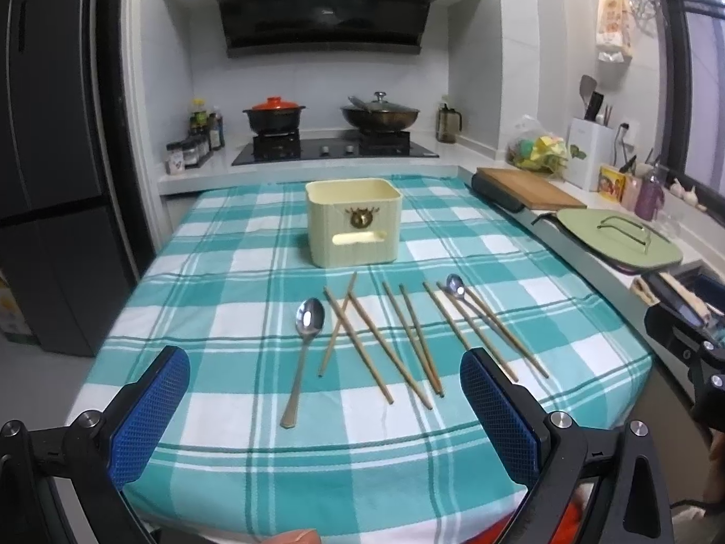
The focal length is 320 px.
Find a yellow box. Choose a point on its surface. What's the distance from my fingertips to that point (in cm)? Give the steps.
Where the fingertips would meet: at (322, 342), depth ~ 13.1 cm
Yellow box: at (353, 216), depth ~ 53.5 cm
Forward = object depth - fingertip depth = 53.5 - 13.1 = 40.4 cm
Right of the fingertips ~ 5.0 cm
Down from the fingertips ~ -10.3 cm
Straight-line distance = sqrt(forward**2 + right**2 + down**2) = sqrt(40.4**2 + 5.0**2 + (-10.3)**2) = 42.0 cm
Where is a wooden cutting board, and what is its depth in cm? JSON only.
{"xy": [533, 190], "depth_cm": 73.1}
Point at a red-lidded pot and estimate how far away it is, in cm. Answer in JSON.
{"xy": [277, 115], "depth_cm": 112.4}
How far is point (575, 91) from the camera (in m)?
0.807
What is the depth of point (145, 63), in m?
0.795
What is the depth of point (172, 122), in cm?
107.8
